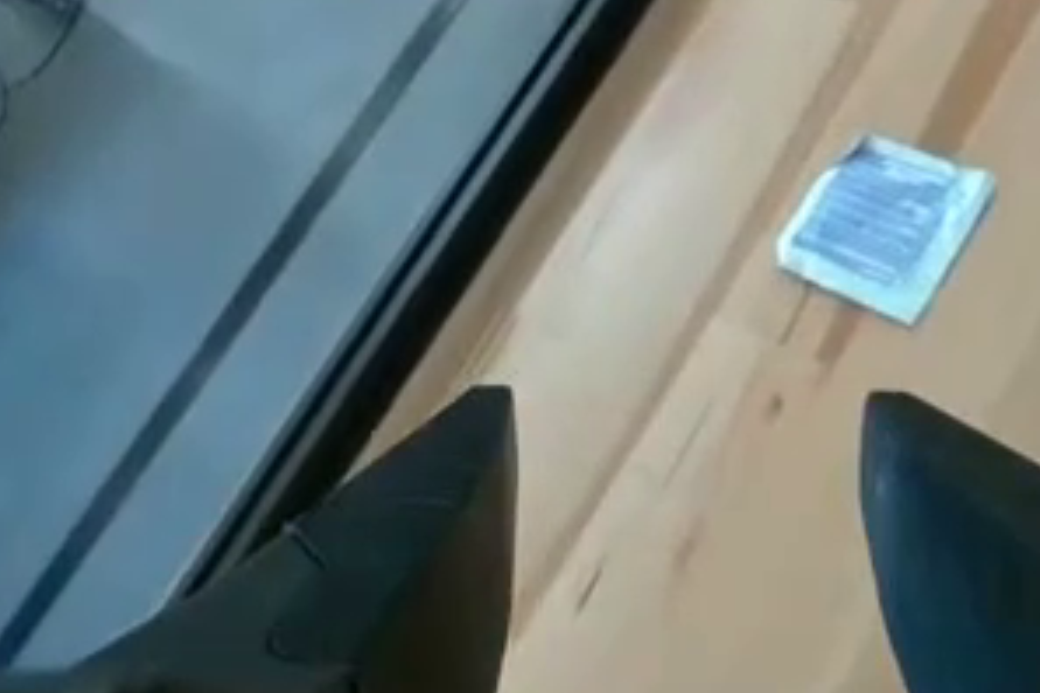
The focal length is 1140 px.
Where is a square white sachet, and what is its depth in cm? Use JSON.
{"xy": [894, 208], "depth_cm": 32.8}
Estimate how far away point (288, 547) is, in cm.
7.2
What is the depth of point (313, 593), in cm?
6.6
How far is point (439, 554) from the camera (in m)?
0.072
